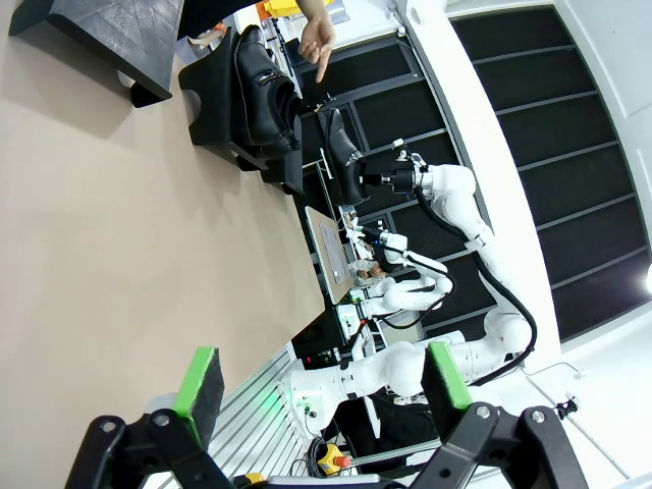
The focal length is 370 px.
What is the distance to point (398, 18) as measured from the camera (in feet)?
16.10

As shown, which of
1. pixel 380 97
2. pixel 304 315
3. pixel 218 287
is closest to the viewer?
pixel 218 287

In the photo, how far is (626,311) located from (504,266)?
15.256 feet

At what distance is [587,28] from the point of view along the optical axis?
3725 millimetres

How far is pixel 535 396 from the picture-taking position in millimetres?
3355

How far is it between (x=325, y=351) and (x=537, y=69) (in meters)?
4.92

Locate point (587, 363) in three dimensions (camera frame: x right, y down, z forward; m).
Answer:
(3.113, 1.344, 3.470)

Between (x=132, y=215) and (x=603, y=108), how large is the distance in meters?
5.99

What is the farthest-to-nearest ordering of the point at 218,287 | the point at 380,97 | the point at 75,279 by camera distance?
the point at 380,97 > the point at 218,287 > the point at 75,279

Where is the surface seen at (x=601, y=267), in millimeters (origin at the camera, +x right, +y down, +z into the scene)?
(3629, 227, 3901)

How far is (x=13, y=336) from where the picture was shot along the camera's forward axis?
18.8cm

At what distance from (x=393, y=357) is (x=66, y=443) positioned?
88.4cm

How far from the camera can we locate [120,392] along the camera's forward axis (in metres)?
0.28

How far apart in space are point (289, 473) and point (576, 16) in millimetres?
6415

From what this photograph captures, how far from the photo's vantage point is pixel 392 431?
211.8 cm

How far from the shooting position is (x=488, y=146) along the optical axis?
13.966 ft

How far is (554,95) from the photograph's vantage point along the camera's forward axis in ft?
13.73

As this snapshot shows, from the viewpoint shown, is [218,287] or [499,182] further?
[499,182]

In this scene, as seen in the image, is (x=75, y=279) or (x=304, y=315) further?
(x=304, y=315)

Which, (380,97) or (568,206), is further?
(380,97)

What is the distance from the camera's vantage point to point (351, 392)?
100.3 centimetres

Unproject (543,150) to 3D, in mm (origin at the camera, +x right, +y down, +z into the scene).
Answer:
(2879, -1318, 4172)

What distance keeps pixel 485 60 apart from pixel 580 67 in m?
1.60
